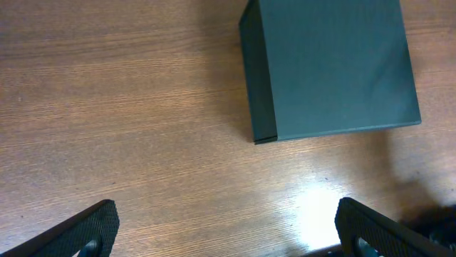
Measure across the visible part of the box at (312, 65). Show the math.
Physical span ≈ 21.6 cm
Edge pixels: (245, 73), (408, 54)
Apparent span = sqrt((408 - 245)^2 + (73 - 54)^2) = 164 px
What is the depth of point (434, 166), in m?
0.400
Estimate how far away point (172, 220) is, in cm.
29.9
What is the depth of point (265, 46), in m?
0.261
